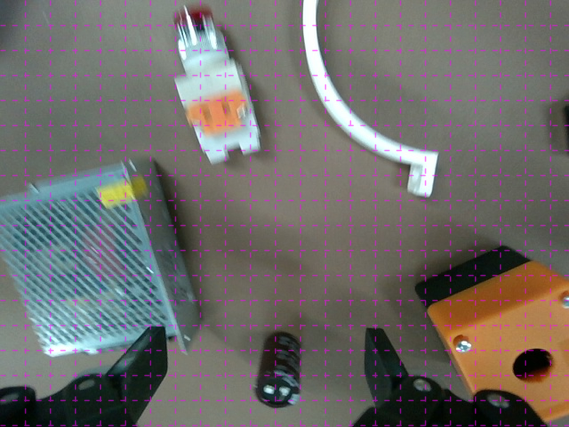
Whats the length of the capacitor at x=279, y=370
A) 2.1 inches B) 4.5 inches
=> A
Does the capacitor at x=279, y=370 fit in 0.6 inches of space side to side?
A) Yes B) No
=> B
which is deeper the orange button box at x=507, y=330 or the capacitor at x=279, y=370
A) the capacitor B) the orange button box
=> A
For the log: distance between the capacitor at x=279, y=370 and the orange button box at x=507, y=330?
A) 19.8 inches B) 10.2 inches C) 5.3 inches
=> C
